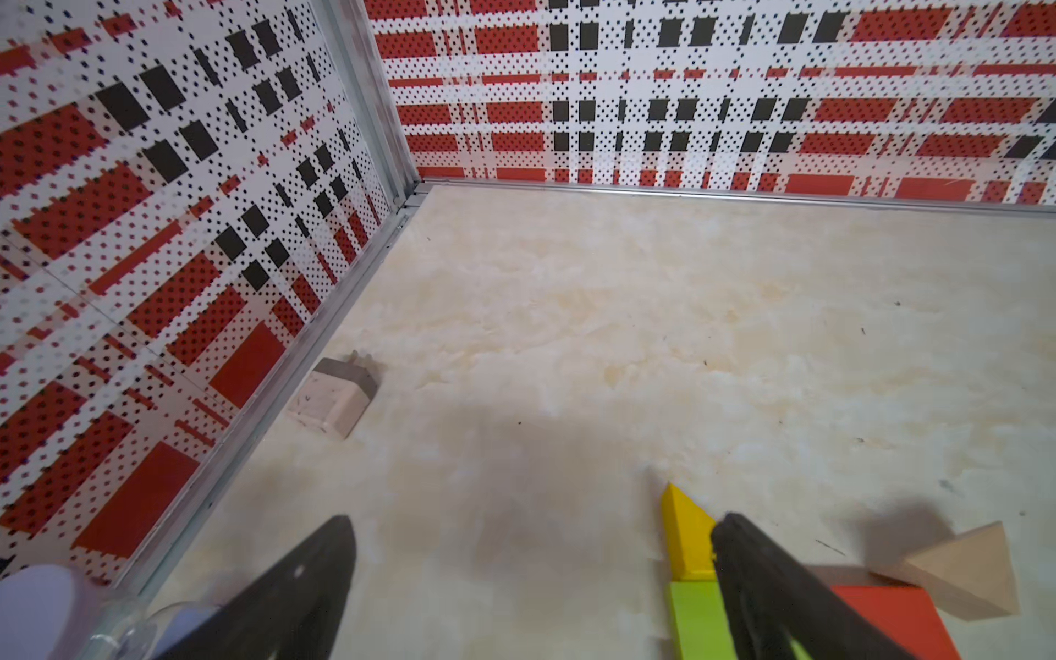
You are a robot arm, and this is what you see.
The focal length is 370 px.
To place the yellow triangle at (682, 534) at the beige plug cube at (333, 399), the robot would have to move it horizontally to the left in the image.
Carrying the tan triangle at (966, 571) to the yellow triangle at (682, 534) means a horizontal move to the left in the frame.
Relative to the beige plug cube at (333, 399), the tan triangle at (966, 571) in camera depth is closer.
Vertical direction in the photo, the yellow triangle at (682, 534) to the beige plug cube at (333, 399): up.
